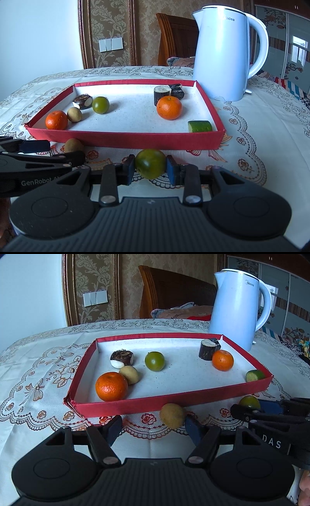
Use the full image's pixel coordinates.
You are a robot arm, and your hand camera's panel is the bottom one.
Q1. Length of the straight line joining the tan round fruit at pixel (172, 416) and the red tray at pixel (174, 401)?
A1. Approx. 0.025 m.

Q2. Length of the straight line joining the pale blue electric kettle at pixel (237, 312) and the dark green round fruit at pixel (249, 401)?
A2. Approx. 0.281 m.

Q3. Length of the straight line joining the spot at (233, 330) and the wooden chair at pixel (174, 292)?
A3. Approx. 1.153 m.

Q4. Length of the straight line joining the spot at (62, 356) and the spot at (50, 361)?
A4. Approx. 0.035 m.

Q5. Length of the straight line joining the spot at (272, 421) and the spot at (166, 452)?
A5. Approx. 0.110 m.

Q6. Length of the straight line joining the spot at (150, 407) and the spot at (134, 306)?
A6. Approx. 1.165 m.

